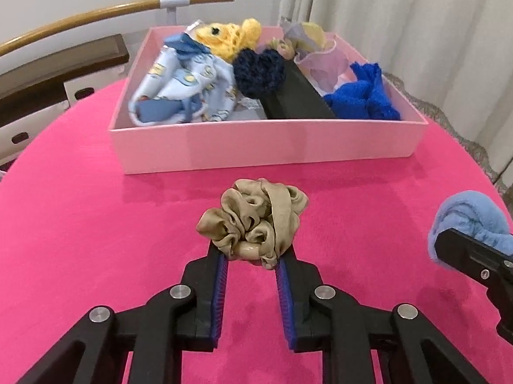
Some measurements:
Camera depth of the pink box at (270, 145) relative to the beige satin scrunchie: farther.
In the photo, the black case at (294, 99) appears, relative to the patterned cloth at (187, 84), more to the right.
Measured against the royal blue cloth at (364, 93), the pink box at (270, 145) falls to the left in the image.
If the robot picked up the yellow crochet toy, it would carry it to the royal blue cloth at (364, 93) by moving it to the right in the frame.
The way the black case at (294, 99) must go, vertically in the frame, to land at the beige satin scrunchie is down.
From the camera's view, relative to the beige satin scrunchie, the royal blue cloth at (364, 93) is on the right.
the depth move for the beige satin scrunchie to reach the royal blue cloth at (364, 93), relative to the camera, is farther
